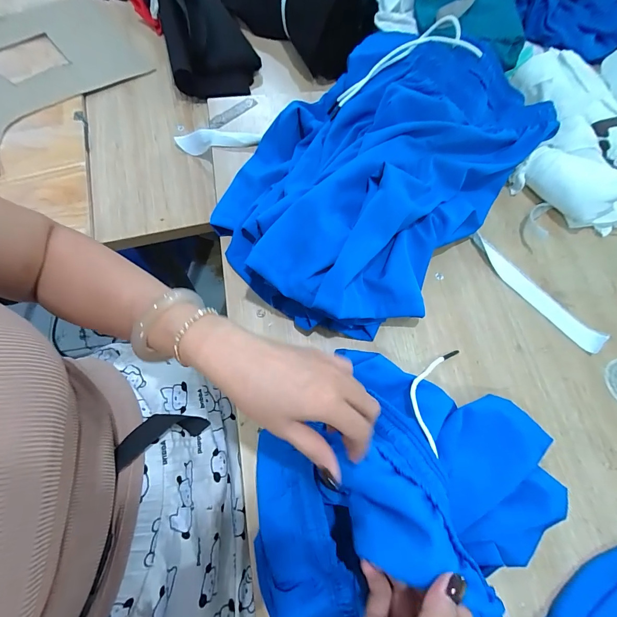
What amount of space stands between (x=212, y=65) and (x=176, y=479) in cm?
68.0

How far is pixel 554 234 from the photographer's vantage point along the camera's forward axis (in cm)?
51.3

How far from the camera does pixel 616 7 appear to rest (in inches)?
30.63

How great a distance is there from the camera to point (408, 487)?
27.1 cm

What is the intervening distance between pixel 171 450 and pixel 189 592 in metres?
0.135

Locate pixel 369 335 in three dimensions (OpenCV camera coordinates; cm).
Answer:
(7.9, 3.6, 43.4)

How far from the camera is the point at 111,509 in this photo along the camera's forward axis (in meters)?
0.286

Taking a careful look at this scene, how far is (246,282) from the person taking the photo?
457mm

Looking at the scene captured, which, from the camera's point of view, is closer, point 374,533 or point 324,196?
point 374,533

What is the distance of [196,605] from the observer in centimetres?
32.8

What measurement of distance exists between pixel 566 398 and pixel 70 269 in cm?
56.3

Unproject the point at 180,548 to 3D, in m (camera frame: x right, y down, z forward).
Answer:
(-0.123, 0.232, 0.323)

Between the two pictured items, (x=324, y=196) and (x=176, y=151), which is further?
(x=176, y=151)

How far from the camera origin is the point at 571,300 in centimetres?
47.1

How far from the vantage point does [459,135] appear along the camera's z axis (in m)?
0.461

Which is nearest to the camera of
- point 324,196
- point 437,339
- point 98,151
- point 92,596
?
point 92,596

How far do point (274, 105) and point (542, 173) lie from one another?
0.463m

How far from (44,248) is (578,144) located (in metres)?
0.731

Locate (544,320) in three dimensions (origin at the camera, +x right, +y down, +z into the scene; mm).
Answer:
(325, 16, 460)

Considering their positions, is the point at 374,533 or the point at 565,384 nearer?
the point at 374,533

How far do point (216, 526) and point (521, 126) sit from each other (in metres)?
0.663

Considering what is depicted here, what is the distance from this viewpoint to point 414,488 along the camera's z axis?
0.879ft

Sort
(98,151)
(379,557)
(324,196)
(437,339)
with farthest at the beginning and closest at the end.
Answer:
1. (98,151)
2. (437,339)
3. (324,196)
4. (379,557)
